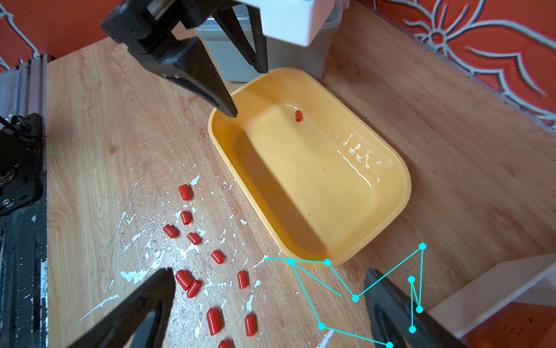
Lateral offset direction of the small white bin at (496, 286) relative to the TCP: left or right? right
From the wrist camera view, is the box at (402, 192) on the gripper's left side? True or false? false
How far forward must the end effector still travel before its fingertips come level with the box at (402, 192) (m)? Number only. 0.115
